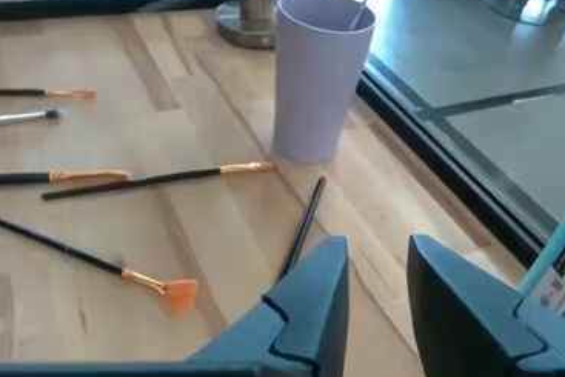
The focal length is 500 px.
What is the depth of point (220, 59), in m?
0.549
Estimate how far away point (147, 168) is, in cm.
40.2
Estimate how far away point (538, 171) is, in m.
1.990
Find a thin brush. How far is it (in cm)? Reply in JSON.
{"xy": [302, 225], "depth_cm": 38.2}
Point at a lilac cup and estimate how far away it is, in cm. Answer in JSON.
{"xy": [317, 77], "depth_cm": 38.2}
